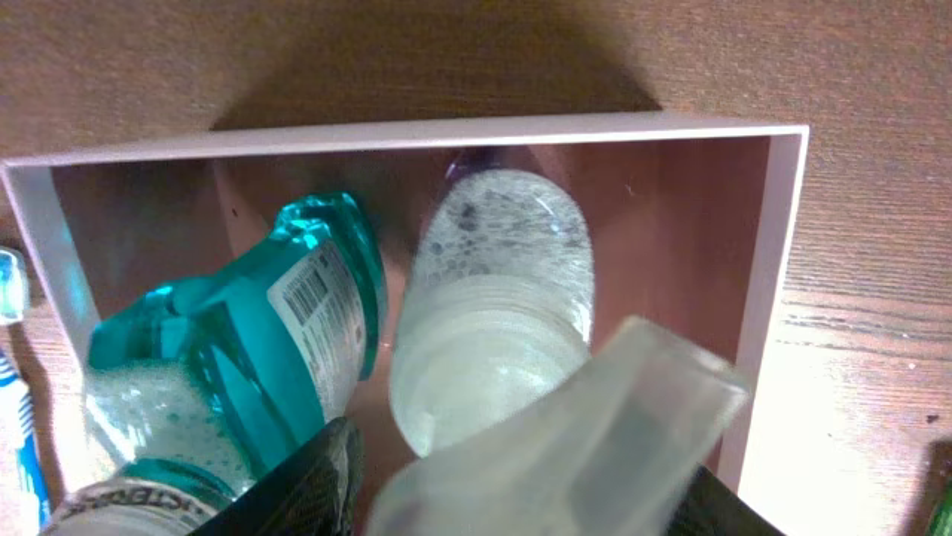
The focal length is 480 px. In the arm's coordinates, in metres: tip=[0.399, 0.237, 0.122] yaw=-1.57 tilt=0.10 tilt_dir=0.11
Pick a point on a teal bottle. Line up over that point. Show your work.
Teal bottle: at (232, 358)
Spot straight below the gripper: (476, 251)
Error right in the picture ≈ -0.049 m
Error up in the picture ≈ 0.014 m, ignoring height (the point only appears below the landing spot because of the viewpoint)
Picture right, in the arm's axes = (cos(yaw), sin(yaw)) = (cos(-1.57), sin(-1.57)) = (0.001, -1.000)
Picture up, in the arm's axes = (-sin(yaw), cos(yaw)) = (1.000, 0.001)
Move = error right × picture right + error up × picture up = -0.049 × (0.001, -1.000) + 0.014 × (1.000, 0.001) = (0.014, 0.049) m
Goal = tip + move = (0.399, 0.237) + (0.014, 0.049) = (0.413, 0.286) m
Distance to move = √(0.014² + 0.049²) = 0.051 m
Lined up to begin with (within 0.02 m)? 0.051 ≥ 0.02, so no
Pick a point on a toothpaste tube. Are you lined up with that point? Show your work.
Toothpaste tube: at (27, 471)
Spot straight below the gripper: (476, 251)
Error right in the picture ≈ -0.239 m
Error up in the picture ≈ -0.123 m
Picture right, in the arm's axes = (cos(yaw), sin(yaw)) = (cos(-1.57), sin(-1.57)) = (0.001, -1.000)
Picture up, in the arm's axes = (-sin(yaw), cos(yaw)) = (1.000, 0.001)
Move = error right × picture right + error up × picture up = -0.239 × (0.001, -1.000) + (-0.123) × (1.000, 0.001) = (-0.123, 0.239) m
Goal = tip + move = (0.399, 0.237) + (-0.123, 0.239) = (0.276, 0.476) m
Distance to move = √((-0.123)² + 0.239²) = 0.269 m
Lined up (within 0.02 m)? 0.269 ≥ 0.02, so no
